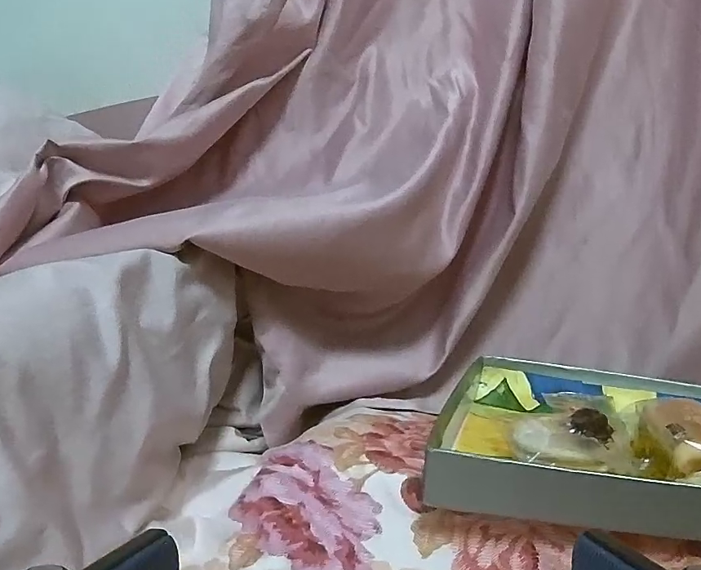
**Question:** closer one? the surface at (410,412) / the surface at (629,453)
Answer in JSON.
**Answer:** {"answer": "surface at (629,453)"}

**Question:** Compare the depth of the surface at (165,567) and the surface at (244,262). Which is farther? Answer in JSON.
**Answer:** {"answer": "surface at (244,262)"}

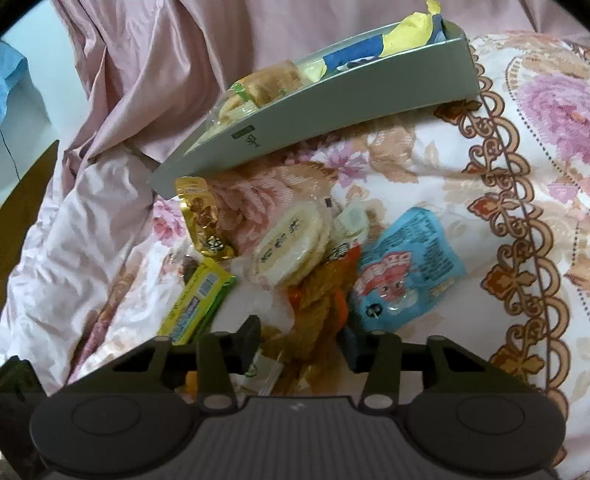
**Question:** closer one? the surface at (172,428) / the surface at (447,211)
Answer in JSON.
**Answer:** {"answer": "surface at (172,428)"}

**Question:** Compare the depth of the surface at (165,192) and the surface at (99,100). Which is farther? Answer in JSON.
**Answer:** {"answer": "surface at (99,100)"}

